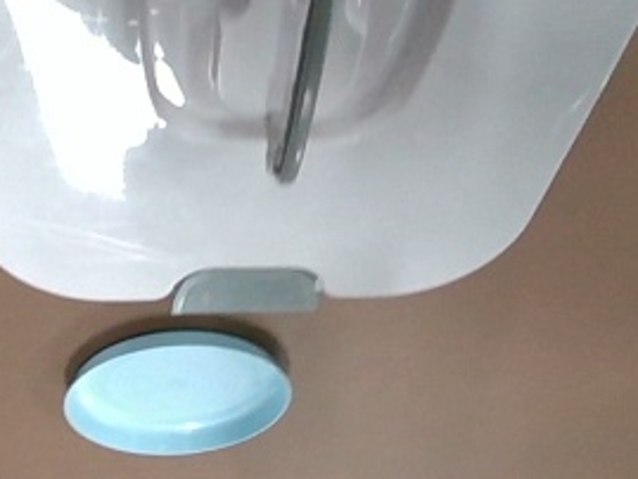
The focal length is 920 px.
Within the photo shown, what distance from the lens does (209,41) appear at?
29.4cm

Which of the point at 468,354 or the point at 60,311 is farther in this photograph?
the point at 468,354

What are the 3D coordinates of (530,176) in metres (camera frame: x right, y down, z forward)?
(0.080, -0.025, 0.368)

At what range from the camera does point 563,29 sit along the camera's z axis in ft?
1.030

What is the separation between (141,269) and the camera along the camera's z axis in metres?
0.373

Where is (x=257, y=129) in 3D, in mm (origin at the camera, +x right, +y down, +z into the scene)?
(-22, -39, 325)

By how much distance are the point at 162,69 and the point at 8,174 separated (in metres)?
0.071

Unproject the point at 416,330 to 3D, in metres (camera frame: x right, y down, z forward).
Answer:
(0.073, 0.071, 0.732)

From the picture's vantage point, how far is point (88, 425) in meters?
0.750

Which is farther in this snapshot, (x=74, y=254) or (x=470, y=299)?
(x=470, y=299)

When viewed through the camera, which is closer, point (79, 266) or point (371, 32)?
point (371, 32)

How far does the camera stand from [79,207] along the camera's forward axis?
339mm

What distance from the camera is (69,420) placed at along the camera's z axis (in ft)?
2.523

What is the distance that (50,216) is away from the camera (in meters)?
0.341

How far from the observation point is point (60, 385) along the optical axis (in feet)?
2.367

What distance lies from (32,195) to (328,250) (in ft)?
0.401

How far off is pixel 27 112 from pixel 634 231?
48.7 centimetres

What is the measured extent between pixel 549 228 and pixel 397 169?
0.327 m

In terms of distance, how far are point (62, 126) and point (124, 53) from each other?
3.8 cm

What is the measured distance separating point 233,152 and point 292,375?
1.479 feet

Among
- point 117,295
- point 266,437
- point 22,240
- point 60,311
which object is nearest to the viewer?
point 22,240

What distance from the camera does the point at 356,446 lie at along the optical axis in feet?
2.885

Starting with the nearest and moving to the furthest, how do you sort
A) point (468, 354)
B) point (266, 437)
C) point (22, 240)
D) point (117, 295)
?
point (22, 240), point (117, 295), point (468, 354), point (266, 437)
